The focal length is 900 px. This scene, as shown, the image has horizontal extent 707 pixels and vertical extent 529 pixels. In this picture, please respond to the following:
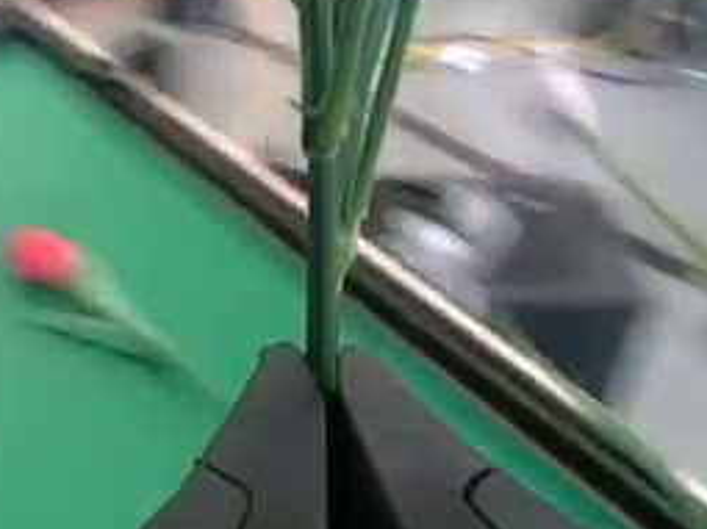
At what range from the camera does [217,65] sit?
2.716 m

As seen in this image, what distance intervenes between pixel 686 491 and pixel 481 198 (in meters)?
0.713

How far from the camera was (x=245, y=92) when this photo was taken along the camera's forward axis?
2.580 m

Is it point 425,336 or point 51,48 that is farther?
point 51,48

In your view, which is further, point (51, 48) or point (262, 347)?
point (51, 48)

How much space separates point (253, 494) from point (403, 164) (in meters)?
2.246

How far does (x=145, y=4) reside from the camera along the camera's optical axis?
304.8cm

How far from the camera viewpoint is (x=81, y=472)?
42.8 centimetres

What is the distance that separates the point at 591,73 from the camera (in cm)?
274.1

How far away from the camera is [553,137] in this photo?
245.5 centimetres

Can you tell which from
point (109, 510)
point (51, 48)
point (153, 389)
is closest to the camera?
point (109, 510)

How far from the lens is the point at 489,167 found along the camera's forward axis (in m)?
2.323

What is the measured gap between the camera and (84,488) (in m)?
0.421

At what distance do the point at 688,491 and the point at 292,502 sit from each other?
417mm

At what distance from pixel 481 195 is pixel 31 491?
80.8 centimetres

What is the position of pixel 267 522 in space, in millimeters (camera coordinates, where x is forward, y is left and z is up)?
(65, 6, -19)

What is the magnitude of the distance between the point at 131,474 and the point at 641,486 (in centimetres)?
24.4

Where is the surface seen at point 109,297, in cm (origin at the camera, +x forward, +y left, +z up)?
(50.7, 14.2, -1.9)

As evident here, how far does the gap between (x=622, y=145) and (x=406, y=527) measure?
244.7 centimetres

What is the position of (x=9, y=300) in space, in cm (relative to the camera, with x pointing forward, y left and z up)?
(51.9, 20.8, -2.2)

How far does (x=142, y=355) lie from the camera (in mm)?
489

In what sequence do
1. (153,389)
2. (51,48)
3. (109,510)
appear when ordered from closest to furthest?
(109,510)
(153,389)
(51,48)
